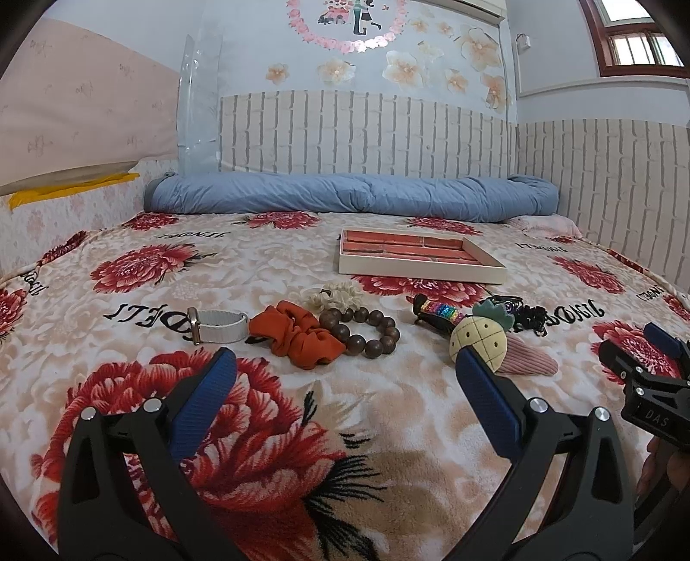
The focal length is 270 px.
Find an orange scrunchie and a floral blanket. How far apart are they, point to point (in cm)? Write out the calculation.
Orange scrunchie: pixel (298, 335), depth ≈ 24.8 cm
Floral blanket: pixel (130, 268), depth ≈ 42.1 cm
Offset across the image ≈ 40.7 cm
Depth offset = 42.1 − 24.8 = 17.3 cm
Straight-line distance = √(offset across the image² + depth offset²) = √(40.7² + 17.3²) = 44.2 cm
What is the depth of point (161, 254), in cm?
49.9
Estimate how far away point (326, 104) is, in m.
1.220
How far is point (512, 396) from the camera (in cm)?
6.9
